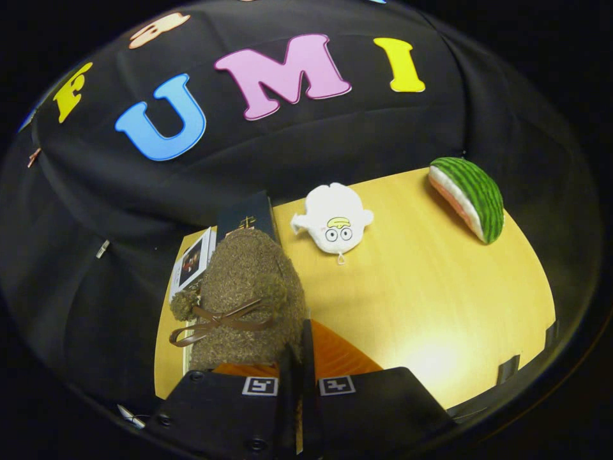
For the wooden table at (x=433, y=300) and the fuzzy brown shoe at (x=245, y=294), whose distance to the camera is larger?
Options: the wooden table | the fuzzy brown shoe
the wooden table
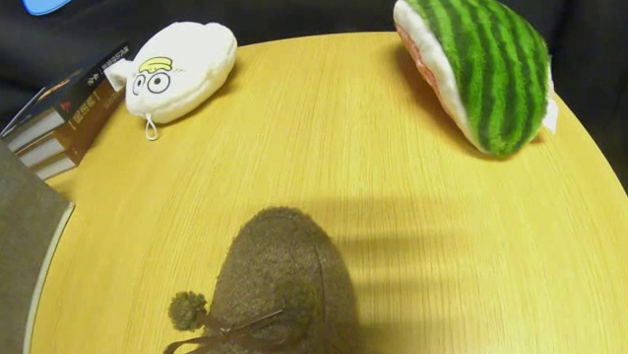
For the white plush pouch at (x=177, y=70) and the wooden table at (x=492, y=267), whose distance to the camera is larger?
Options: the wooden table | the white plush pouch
the white plush pouch
